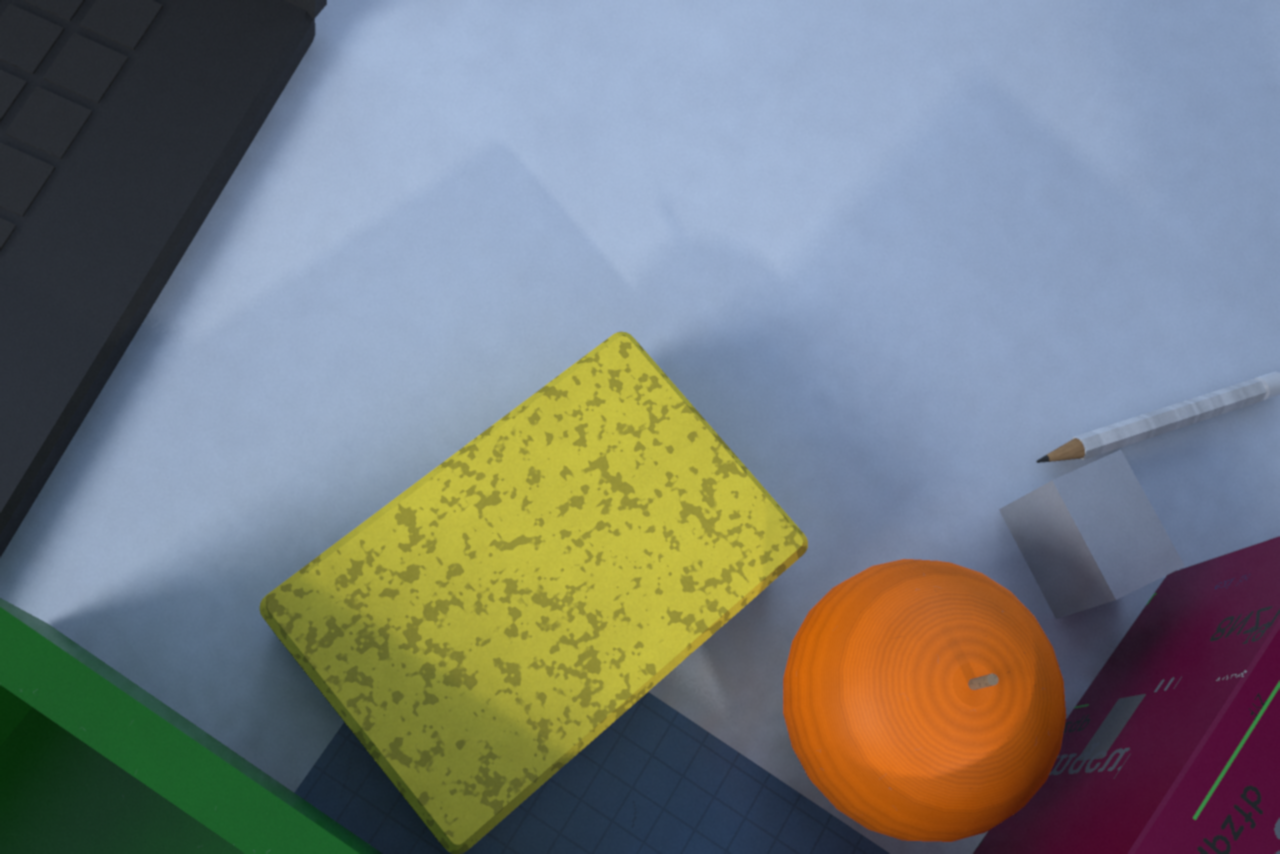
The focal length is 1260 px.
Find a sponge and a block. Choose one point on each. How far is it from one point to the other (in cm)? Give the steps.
Sponge: pixel (533, 588), depth: about 30.0 cm
Block: pixel (1091, 536), depth: about 33.1 cm
Gap across the image: about 14.4 cm
Depth gap = 33.1 - 30.0 = 3.1 cm
Total distance = sqrt(gap across the image^2 + depth gap^2) = sqrt(14.4^2 + 3.1^2) = 14.7 cm
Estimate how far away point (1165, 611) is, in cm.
34.6
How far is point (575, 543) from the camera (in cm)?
30.4
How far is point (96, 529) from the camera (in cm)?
32.2
